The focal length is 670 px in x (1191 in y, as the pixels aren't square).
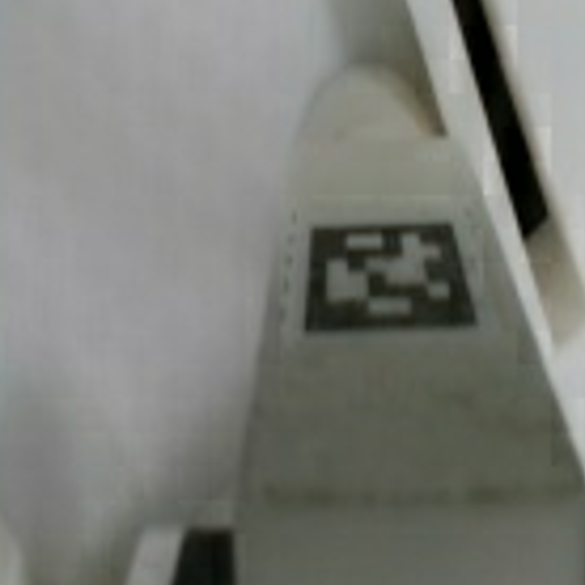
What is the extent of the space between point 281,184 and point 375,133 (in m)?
0.026

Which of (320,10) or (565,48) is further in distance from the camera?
(320,10)

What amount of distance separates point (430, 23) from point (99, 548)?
0.359ft

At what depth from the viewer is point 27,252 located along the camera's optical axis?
0.153m

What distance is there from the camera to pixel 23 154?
5.82 inches

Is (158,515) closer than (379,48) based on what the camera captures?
No

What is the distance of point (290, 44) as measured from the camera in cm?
13.8

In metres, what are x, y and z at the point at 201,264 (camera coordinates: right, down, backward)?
(-0.020, -0.004, -0.151)

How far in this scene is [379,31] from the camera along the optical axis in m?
0.136

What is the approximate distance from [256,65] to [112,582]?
0.082 m

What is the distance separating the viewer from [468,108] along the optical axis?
0.374 feet

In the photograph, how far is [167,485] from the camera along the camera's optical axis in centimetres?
16.5

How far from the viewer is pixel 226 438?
161mm

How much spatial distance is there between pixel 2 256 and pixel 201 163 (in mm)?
46

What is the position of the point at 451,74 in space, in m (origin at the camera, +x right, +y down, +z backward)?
(0.028, -0.021, -0.113)

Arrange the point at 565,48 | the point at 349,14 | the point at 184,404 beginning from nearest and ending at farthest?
the point at 565,48, the point at 349,14, the point at 184,404

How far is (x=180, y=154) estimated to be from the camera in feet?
0.477

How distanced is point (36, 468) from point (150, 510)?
0.027m

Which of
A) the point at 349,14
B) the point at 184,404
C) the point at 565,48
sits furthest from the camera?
the point at 184,404

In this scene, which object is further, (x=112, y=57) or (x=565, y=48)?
(x=112, y=57)

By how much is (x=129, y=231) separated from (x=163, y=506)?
0.040 metres

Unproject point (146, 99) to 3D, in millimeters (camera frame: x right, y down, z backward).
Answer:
(-31, -23, -143)

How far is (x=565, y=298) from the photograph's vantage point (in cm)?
12.2
